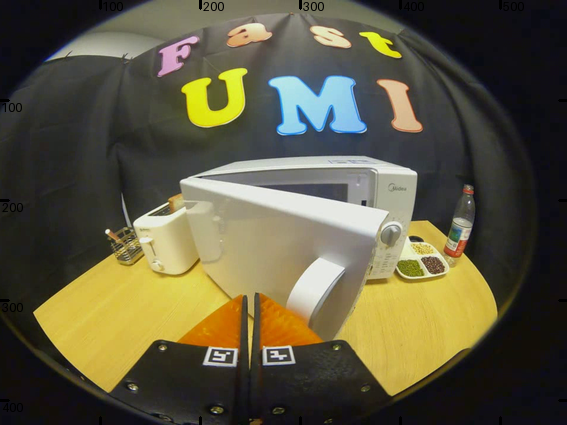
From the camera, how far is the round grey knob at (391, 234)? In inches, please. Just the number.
10.7
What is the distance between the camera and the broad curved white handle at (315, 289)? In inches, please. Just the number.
4.4
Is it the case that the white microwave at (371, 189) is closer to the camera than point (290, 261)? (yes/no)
No
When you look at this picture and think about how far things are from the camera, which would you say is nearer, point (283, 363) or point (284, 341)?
point (283, 363)
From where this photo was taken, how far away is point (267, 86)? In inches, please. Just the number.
23.4
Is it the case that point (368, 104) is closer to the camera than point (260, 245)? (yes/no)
No
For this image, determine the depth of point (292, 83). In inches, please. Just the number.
22.9
